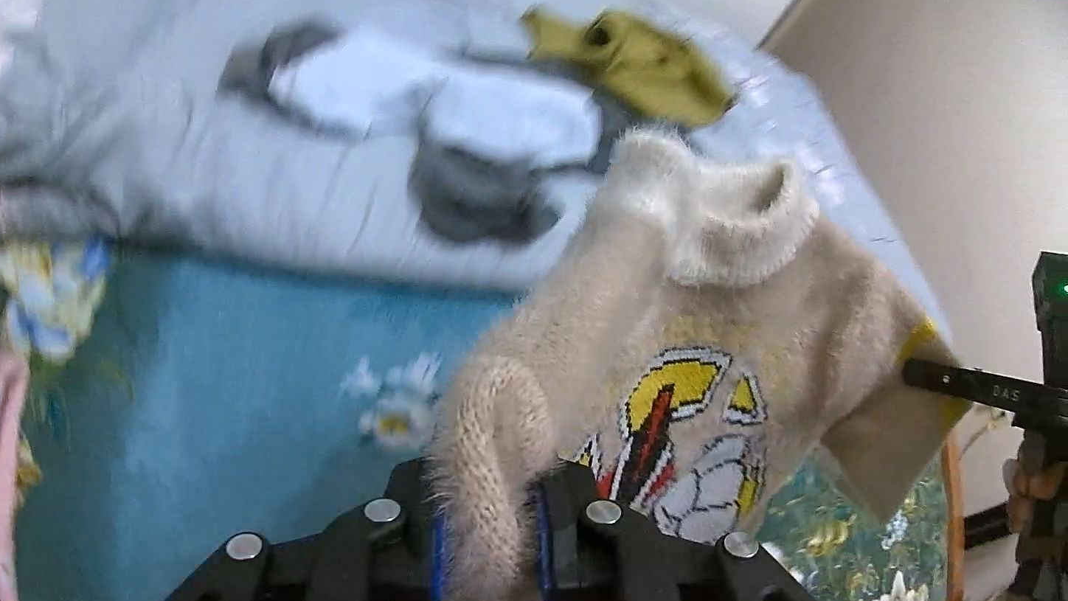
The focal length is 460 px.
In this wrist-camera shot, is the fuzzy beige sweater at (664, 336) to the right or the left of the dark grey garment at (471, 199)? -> right
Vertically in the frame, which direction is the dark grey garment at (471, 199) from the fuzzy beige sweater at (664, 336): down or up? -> up
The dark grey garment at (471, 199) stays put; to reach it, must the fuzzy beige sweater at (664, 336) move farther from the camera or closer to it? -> farther
